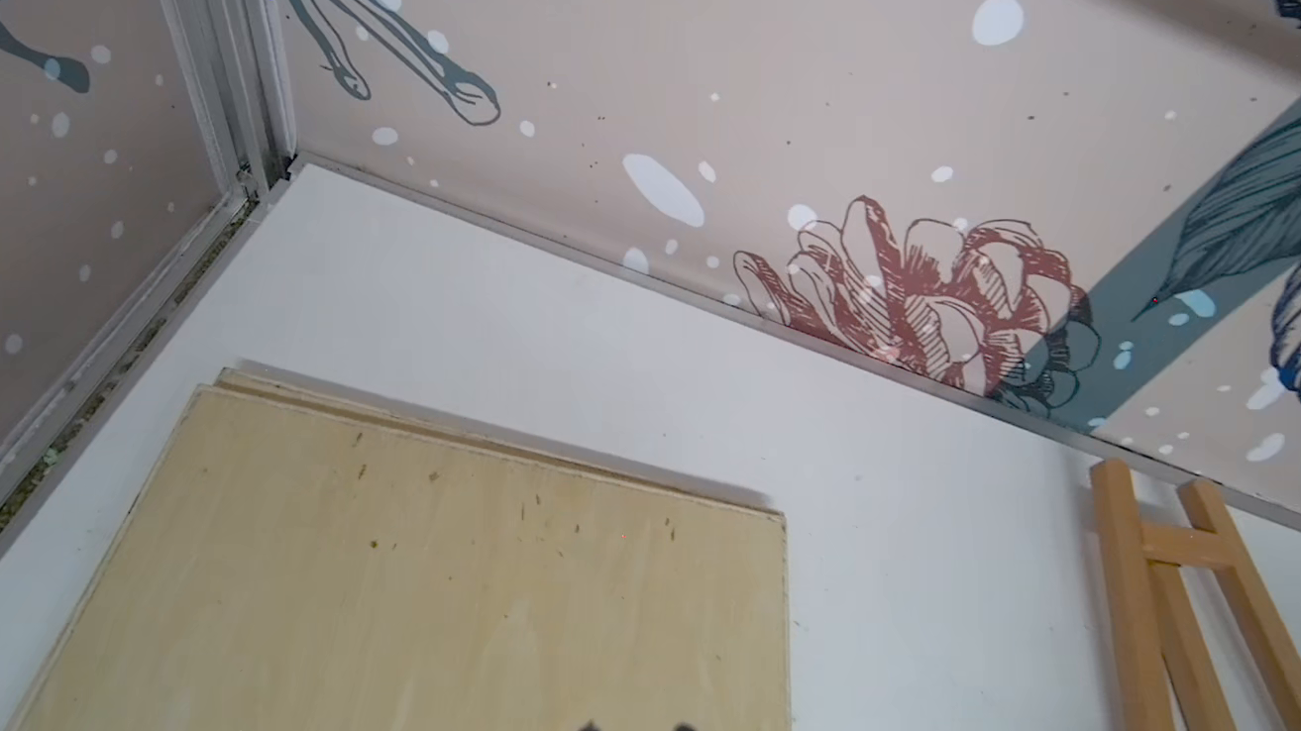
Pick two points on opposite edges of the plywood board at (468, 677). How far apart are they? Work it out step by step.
Physical span ≈ 30.5 cm
Endpoints: (39, 677), (789, 677)
Span in pixels = 789 − 39 = 750 px
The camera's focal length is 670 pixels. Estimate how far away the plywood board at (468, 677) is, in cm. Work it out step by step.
Distance = focal length × physical span ÷ span in pixels = 670 × 30.5 ÷ 750 = 27.2 cm
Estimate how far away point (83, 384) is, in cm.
37.6
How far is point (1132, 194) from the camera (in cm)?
37.9
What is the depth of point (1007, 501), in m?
0.433
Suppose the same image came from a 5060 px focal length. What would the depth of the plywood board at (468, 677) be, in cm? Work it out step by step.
Distance = focal length × physical span ÷ span in pixels = 5060 × 30.5 ÷ 750 = 205.8 cm
